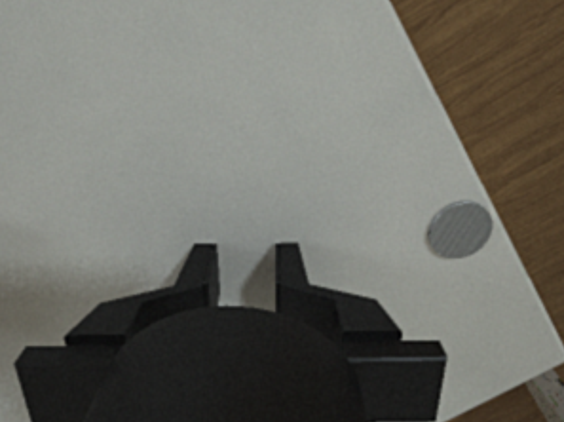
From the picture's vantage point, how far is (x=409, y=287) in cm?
15.9

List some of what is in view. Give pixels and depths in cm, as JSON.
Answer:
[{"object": "coin", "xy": [460, 229], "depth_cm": 14.6}]

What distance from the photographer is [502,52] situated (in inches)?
38.79

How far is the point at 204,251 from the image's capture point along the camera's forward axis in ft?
0.45

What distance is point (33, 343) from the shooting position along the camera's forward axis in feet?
0.52

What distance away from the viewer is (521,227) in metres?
1.24
